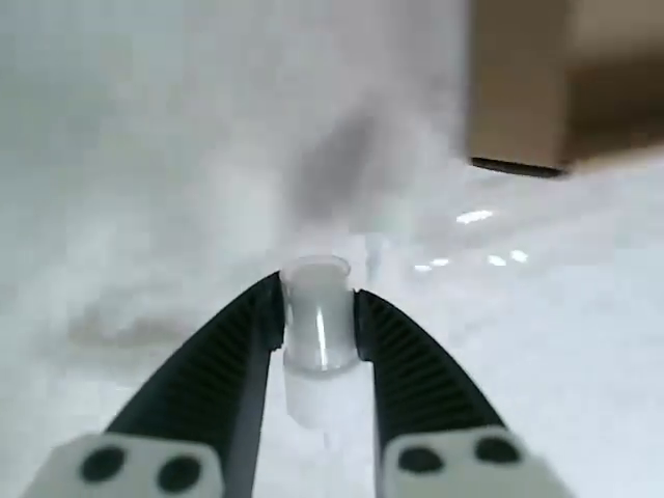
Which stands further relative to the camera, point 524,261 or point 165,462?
point 524,261

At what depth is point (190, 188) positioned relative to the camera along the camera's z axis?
6.02 inches

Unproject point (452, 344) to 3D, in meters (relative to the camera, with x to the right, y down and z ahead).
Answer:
(0.046, 0.040, 0.194)

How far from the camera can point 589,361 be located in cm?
21.7

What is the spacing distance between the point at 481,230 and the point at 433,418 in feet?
0.368

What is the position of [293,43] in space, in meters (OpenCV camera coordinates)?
(-0.016, -0.066, 0.151)

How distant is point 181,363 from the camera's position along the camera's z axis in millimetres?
101

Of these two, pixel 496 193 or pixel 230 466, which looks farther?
pixel 496 193

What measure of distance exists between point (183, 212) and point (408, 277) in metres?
0.086

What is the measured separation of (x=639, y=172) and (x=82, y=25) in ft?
0.692

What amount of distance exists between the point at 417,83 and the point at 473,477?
0.133m

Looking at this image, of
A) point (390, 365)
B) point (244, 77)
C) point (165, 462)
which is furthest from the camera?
point (244, 77)

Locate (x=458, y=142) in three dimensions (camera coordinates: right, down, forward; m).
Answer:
(0.043, -0.040, 0.175)

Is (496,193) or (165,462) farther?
(496,193)

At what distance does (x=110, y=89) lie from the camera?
0.140m

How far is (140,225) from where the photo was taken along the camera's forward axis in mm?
151

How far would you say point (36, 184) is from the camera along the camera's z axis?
0.461 ft

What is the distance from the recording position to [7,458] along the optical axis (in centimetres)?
15.6

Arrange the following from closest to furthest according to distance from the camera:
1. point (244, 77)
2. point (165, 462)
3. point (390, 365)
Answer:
point (165, 462) → point (390, 365) → point (244, 77)

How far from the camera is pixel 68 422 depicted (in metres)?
0.160

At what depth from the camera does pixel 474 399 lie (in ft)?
0.303

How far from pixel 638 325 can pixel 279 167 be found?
0.600 ft

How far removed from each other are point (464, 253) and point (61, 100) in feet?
0.482
